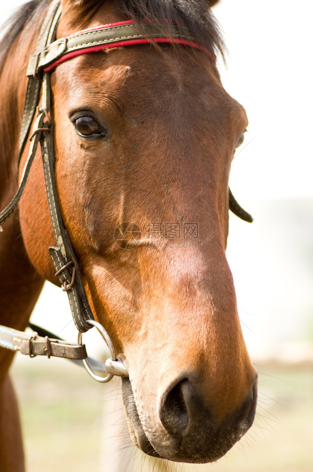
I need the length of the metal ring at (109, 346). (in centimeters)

7.6

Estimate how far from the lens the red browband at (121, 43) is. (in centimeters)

80.3

